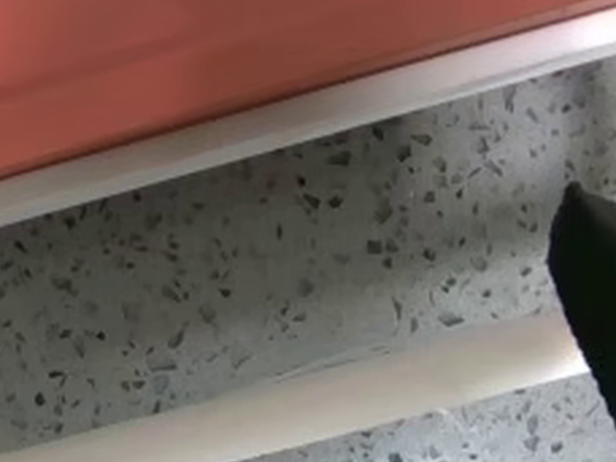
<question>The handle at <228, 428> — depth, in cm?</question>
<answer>14.2 centimetres.</answer>
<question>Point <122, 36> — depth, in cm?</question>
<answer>10.5 centimetres.</answer>
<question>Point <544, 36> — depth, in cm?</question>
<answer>12.6 centimetres.</answer>
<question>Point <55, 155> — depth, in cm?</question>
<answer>10.3 centimetres.</answer>
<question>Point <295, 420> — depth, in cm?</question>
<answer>14.2 centimetres.</answer>
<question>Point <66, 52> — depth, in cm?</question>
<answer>10.4 centimetres.</answer>
